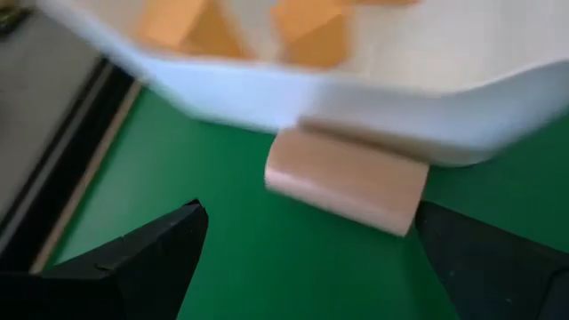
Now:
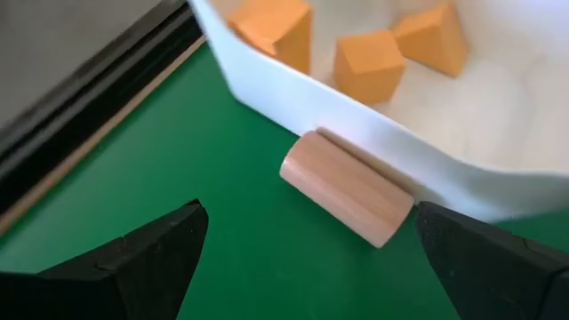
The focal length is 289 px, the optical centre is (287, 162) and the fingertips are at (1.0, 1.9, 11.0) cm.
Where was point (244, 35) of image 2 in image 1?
[156, 41]
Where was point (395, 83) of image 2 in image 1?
[345, 34]
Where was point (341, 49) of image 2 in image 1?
[278, 19]
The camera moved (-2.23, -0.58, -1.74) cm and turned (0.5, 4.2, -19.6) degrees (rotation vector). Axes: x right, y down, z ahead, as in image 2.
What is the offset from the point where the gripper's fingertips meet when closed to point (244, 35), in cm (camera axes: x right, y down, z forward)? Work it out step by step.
In image 1: (156, 41)
Lens distortion: small
Without the rotation = (156, 41) rotated by (-0.5, -4.2, 19.6) degrees = (181, -1)
Shift in x = 181 - 244 = -63 px
Pixels from centre = 181 - 287 = -106 px
Depth = (focal length * move right - pixels from centre * move ahead) / shift = (289 * (-2.23) - (-106) * (-1.74)) / (-63) = (-644.47 - 184.44) / (-63) = -828.91 / (-63) = 13.2 cm
Right of the camera = (x - centre x) * depth / focal length = (244 - 287) * 13.2 / 289 = -2.0 cm
Down from the camera = (y - centre y) * depth / focal length = (35 - 162) * 13.2 / 289 = -5.8 cm
Offset = (right, down, depth) - fingertips = (-2.0, -5.8, 13.2) - (1.0, 1.9, 11.0) = (-3.0, -7.7, 2.2) cm
Between the fingers? no
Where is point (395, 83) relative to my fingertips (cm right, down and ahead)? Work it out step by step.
In image 1: (345, 34)
Lens distortion: small
Without the rotation = (345, 34) rotated by (-0.5, -4.2, 19.6) degrees = (362, 62)
Shift in x = 362 - 395 = -33 px
Pixels from centre = 362 - 287 = 75 px
Depth = (focal length * move right - pixels from centre * move ahead) / shift = (289 * (-2.23) - 75 * (-1.74)) / (-33) = (-644.47 - (-130.5)) / (-33) = -513.97 / (-33) = 15.6 cm
Right of the camera = (x - centre x) * depth / focal length = (395 - 287) * 15.6 / 289 = 5.8 cm
Down from the camera = (y - centre y) * depth / focal length = (83 - 162) * 15.6 / 289 = -4.3 cm
Offset = (right, down, depth) - fingertips = (5.8, -4.3, 15.6) - (1.0, 1.9, 11.0) = (4.8, -6.2, 4.6) cm
Between the fingers? no
